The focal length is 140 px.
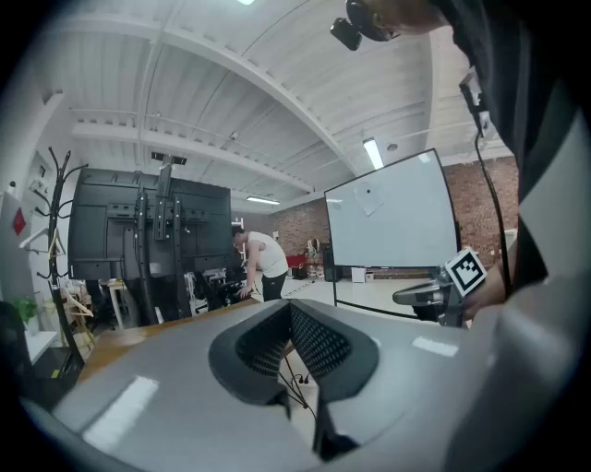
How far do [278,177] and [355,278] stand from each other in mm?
2780

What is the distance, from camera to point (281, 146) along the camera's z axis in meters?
2.135

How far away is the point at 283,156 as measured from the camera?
2.430 meters

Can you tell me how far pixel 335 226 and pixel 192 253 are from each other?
1.269 m

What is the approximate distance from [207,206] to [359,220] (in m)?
1.232

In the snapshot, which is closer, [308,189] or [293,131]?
[293,131]

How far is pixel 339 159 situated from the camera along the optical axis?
8.641 feet

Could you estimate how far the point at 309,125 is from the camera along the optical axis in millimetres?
1455

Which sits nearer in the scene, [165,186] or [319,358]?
[319,358]

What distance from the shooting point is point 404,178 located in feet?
2.840

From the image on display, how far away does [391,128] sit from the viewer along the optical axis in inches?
63.29

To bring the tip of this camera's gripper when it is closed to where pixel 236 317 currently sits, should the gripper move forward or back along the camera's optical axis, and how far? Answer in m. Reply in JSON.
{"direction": "back", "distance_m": 0.032}

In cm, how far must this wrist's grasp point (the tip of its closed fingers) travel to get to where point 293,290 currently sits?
306.7

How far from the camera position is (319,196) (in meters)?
3.747

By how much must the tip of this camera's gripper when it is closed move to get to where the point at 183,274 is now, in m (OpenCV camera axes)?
(-0.584, 0.163, 0.514)

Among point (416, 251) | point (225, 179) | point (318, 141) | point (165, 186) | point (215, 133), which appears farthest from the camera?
point (225, 179)

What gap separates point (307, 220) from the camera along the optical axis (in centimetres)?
395.5

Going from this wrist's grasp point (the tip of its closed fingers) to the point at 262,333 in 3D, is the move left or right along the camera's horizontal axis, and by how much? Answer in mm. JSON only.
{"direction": "left", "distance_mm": 25}

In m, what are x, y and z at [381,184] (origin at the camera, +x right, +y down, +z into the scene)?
(0.761, -0.414, 1.010)

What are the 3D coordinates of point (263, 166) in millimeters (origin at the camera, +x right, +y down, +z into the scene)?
(-545, -1366, 2614)

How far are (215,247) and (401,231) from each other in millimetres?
1391

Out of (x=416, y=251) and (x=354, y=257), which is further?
(x=354, y=257)

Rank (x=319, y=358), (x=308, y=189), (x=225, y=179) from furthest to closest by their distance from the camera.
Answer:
(x=308, y=189) → (x=225, y=179) → (x=319, y=358)

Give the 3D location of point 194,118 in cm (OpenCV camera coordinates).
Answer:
(-122.8, -148.1, 124.9)

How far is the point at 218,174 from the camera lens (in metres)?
2.693

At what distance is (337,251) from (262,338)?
141.1cm

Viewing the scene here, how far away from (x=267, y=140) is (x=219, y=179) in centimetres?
156.7
